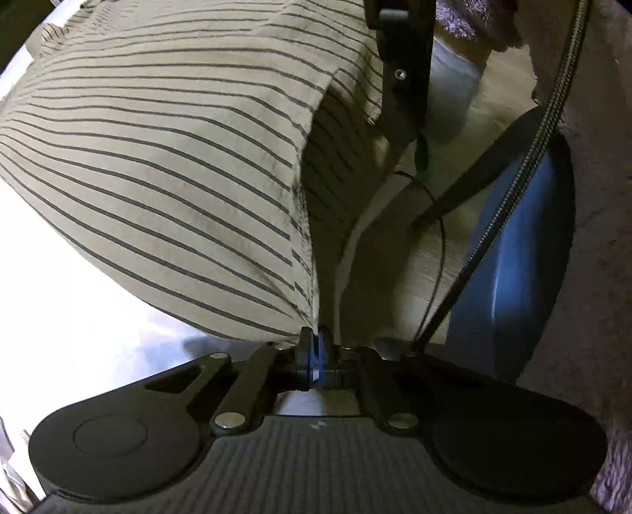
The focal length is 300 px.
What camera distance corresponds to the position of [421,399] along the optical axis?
0.232 ft

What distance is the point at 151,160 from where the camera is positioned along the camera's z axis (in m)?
0.135

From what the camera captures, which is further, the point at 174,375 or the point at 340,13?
the point at 340,13

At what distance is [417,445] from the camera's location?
0.049 metres

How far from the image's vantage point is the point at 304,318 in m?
0.134

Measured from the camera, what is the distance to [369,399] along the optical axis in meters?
0.069

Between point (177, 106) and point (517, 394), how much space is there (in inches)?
7.96

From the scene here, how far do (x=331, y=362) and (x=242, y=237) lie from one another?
2.74 inches

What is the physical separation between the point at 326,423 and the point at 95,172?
18.9 cm

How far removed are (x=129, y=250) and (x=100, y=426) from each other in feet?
0.357

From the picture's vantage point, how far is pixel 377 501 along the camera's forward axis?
36mm

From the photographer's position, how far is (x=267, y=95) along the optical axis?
135 millimetres

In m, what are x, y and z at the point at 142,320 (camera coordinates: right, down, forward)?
(-0.095, 0.031, 0.137)

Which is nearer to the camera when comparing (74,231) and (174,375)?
(174,375)

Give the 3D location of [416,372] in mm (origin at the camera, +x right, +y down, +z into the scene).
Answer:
(29, 32, 78)

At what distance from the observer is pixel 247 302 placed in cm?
13.2

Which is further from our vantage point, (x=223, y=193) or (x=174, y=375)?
(x=223, y=193)

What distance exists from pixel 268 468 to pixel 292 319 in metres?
0.091

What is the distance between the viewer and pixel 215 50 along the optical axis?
0.146 metres

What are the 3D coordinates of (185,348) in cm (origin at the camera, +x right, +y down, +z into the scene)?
(-6.7, 4.4, 13.6)

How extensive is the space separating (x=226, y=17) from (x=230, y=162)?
0.133 m
